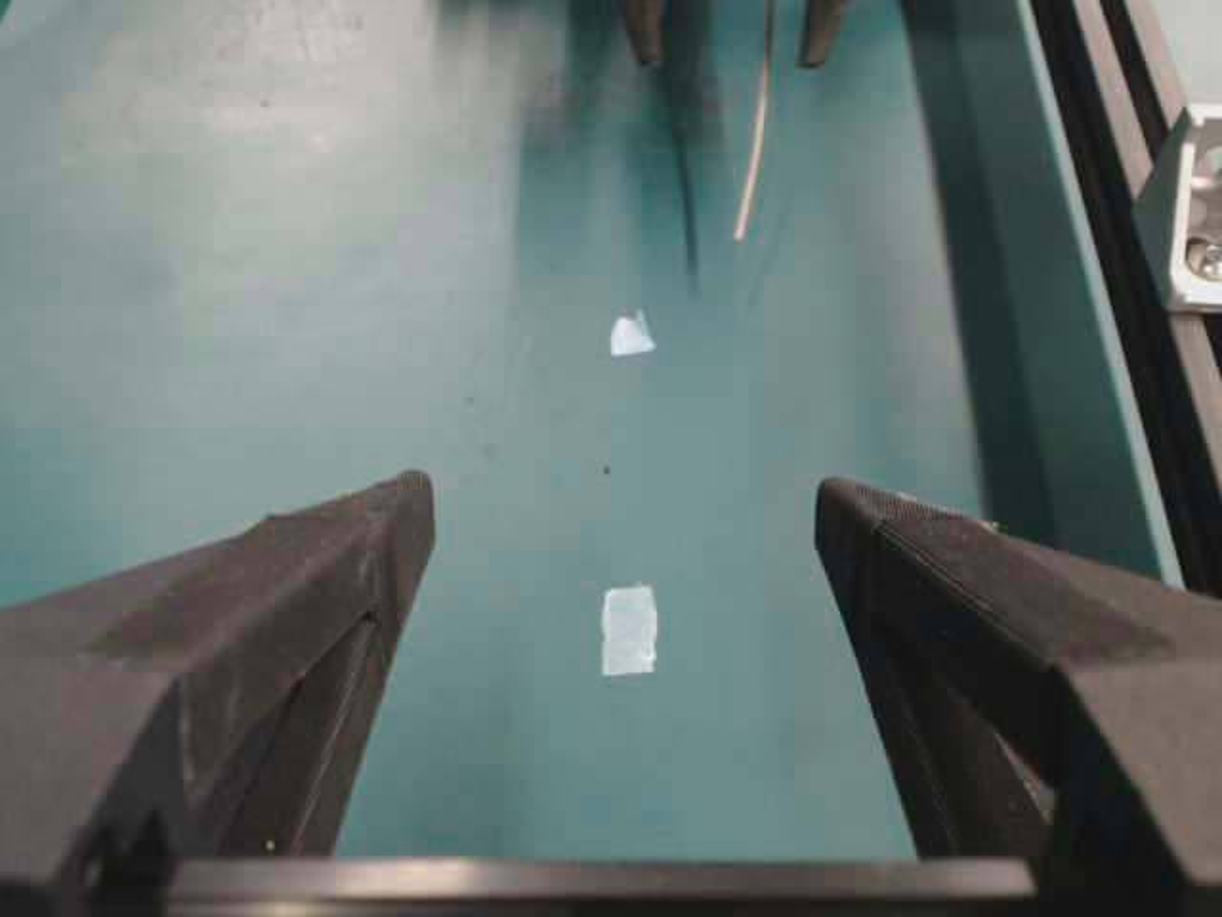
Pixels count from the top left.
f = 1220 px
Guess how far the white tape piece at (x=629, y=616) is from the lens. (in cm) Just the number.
22.9
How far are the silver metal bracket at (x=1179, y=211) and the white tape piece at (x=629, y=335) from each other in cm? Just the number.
11.1
